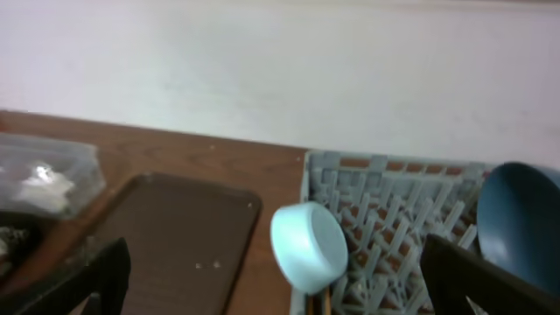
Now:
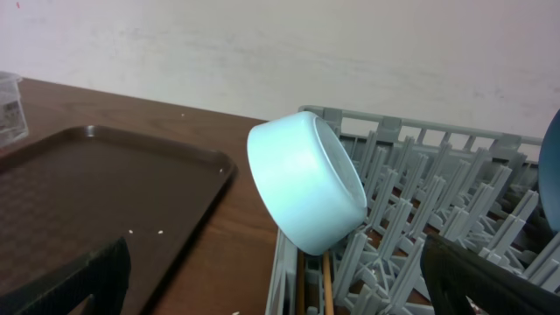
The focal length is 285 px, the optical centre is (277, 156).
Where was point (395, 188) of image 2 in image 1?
[382, 211]
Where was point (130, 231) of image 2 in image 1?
[197, 265]
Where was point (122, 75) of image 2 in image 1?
[158, 115]
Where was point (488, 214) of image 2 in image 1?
[453, 230]
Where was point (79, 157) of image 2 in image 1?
[145, 203]
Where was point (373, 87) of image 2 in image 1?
[367, 117]
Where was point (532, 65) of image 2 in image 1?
[502, 95]
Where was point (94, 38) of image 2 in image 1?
[132, 88]
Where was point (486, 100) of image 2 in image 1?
[464, 123]
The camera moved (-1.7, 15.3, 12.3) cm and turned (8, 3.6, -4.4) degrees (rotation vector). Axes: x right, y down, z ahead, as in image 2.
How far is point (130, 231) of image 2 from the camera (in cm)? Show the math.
Match in image 1: (197, 265)
Lens distortion: small
Without the rotation = (197, 265) rotated by (-8, -3.6, 4.4) degrees = (161, 309)
Disparity in y = 309 − 231 = 78 px
Pixels from centre = 309 − 156 = 153 px
Depth = (focal length × move down − pixels from centre × move ahead) / disparity = (285 × 15.3 − 153 × 12.3) / 78 = (4360.5 − 1881.9) / 78 = 2478.6 / 78 = 31.8 cm
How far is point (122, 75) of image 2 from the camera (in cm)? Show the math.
Match in image 1: (158, 115)
Lens distortion: small
Without the rotation = (158, 115) rotated by (-8, -3.6, 4.4) degrees = (140, 145)
Disparity in y = 145 − 75 = 70 px
Pixels from centre = 145 − 156 = -11 px
Depth = (focal length × move down − pixels from centre × move ahead) / disparity = (285 × 15.3 − (-11) × 12.3) / 70 = (4360.5 − (-135.3)) / 70 = 4495.8 / 70 = 64.2 cm
